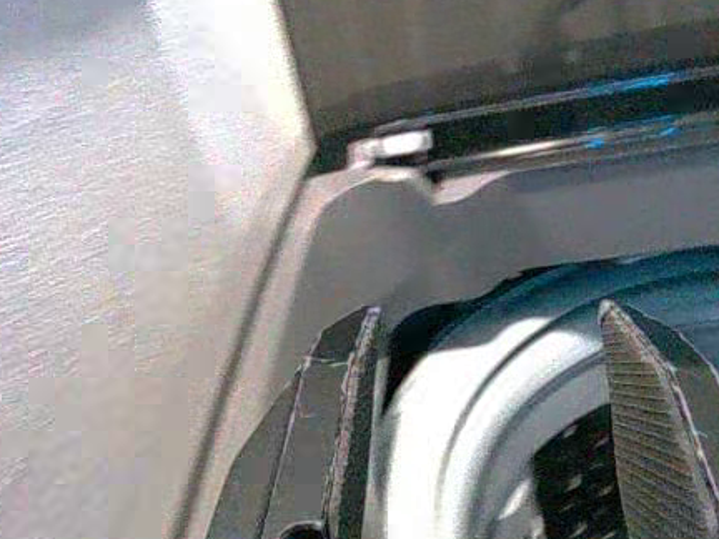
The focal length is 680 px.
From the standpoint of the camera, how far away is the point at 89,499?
0.413 metres

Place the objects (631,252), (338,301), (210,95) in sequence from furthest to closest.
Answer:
(210,95)
(631,252)
(338,301)

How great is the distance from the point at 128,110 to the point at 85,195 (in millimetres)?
98

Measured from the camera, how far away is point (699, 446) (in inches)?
2.85

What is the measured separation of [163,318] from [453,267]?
9.52 inches

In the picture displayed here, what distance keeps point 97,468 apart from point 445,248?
248mm

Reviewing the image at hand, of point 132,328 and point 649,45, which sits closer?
point 649,45

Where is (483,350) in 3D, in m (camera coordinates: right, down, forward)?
(0.079, 0.051, 0.427)

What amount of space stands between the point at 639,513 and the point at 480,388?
33.6cm

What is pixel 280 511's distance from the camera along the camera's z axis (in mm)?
71

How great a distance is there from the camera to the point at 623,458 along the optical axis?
0.098 m

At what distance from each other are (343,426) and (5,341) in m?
0.346

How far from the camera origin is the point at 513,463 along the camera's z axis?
0.457 meters

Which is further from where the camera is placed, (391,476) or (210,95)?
(210,95)

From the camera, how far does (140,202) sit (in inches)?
20.19

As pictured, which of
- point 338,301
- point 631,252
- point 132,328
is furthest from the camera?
point 132,328

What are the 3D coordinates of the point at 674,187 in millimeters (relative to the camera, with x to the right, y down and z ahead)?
(170, -44, 353)

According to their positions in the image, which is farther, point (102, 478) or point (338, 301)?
point (102, 478)

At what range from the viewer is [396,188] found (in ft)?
1.173

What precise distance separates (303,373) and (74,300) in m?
0.375

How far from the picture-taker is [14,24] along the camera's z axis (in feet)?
1.342

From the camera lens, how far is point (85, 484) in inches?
16.25

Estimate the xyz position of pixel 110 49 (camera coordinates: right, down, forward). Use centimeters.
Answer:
(-18.3, -16.3, 50.5)
